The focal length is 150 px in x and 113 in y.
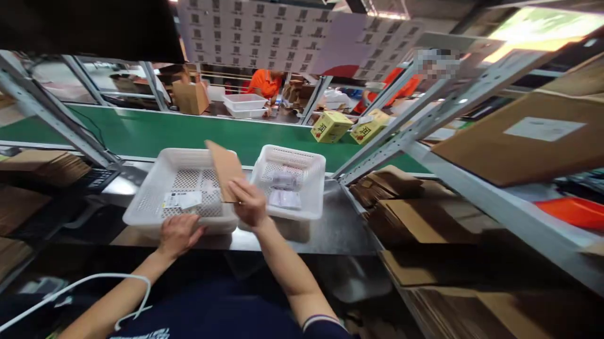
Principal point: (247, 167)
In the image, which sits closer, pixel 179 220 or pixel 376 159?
pixel 179 220

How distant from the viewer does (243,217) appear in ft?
1.052

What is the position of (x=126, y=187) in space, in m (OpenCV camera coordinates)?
(-0.703, 0.150, 0.861)

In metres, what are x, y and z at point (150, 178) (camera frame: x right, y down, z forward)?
(-0.336, 0.048, 0.513)

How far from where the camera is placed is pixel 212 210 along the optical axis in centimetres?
55.6

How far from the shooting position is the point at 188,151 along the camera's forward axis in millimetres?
695

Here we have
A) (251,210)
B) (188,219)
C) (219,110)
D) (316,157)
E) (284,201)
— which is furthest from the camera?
(219,110)

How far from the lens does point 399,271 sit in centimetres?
58.1

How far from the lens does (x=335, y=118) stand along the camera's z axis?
1211 millimetres

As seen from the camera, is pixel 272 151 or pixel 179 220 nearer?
pixel 179 220

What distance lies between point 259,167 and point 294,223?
1.404 feet

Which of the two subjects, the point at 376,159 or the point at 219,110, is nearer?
the point at 376,159

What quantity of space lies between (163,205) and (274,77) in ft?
6.808

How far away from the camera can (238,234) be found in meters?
0.663

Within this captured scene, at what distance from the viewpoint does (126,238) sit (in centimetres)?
59.5

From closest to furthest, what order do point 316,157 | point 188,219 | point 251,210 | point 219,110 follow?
point 251,210 < point 188,219 < point 316,157 < point 219,110

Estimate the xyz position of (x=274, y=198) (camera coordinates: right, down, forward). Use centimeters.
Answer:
(12.6, 18.2, 68.1)

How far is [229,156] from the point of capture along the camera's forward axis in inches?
15.69

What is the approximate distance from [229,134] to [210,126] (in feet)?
0.842

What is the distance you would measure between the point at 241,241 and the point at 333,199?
0.615 metres

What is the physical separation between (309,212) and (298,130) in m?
1.193

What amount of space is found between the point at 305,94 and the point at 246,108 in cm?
94.5

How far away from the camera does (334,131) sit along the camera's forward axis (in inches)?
48.16
